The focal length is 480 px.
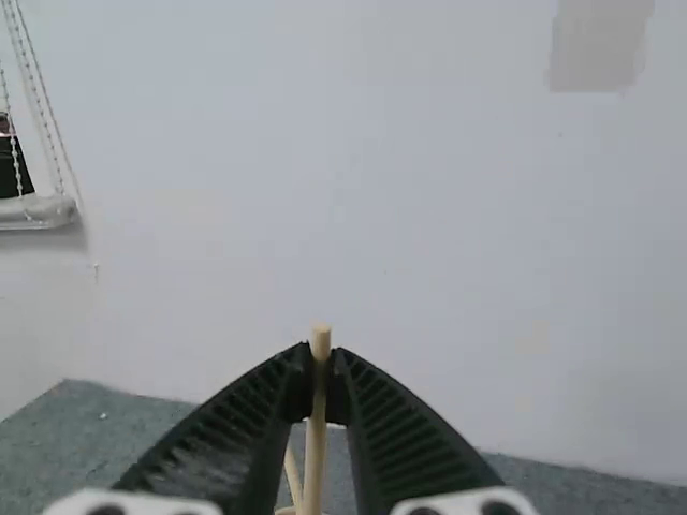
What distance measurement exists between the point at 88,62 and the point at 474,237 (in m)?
0.432

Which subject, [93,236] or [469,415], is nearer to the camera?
[469,415]

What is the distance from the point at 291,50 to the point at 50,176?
1.206 ft

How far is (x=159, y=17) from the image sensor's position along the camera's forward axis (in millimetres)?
455

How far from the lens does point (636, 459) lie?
1.482 feet

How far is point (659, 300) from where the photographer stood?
0.388 metres

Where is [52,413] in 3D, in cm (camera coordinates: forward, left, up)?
(67.2, 41.8, -21.5)

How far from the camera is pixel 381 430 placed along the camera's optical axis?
0.092 m

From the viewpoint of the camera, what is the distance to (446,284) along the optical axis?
0.455 meters

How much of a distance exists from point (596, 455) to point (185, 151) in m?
0.510

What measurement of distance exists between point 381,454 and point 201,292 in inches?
20.83

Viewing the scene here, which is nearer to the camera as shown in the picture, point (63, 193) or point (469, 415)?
point (469, 415)

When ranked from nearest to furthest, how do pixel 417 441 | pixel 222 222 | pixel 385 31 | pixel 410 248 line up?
pixel 417 441 → pixel 385 31 → pixel 410 248 → pixel 222 222

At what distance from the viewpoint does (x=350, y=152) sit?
0.439m

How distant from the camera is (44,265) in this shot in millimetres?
670

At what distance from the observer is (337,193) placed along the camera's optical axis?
460 millimetres

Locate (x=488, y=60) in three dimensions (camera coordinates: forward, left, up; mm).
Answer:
(367, -102, 150)

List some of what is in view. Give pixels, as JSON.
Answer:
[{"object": "chopstick", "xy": [317, 444]}]
